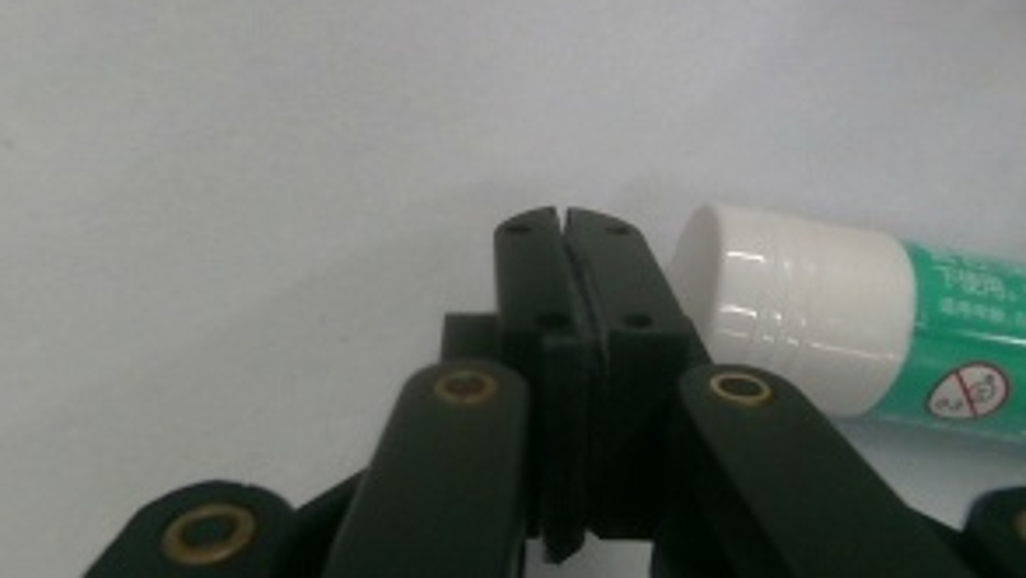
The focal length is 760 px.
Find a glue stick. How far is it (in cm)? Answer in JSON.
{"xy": [919, 334], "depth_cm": 9.4}
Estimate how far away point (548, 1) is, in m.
0.127
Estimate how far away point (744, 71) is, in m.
0.128
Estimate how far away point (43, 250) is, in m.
0.110
